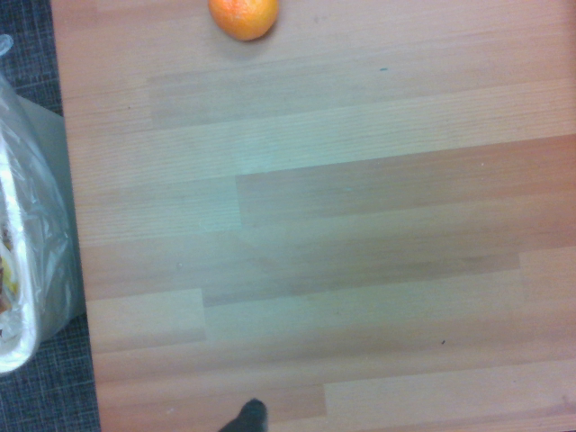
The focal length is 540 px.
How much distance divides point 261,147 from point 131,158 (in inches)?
4.11

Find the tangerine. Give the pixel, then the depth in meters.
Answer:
(244,15), 0.407 meters

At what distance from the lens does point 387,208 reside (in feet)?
1.431

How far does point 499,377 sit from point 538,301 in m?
0.068

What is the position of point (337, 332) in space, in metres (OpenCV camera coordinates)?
(0.038, 0.097, 0.436)

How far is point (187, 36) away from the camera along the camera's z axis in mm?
440

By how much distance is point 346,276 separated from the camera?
436 mm

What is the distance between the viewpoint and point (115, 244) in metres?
0.439

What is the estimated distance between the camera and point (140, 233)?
1.438 ft

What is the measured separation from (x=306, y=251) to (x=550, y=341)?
0.204 meters

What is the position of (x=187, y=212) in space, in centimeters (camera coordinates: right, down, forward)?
(-8.1, 0.2, 43.8)

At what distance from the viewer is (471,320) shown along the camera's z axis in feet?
1.426

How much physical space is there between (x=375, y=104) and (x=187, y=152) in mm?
155

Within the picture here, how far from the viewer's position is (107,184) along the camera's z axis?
43.9cm

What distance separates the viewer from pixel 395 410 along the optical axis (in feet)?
1.426
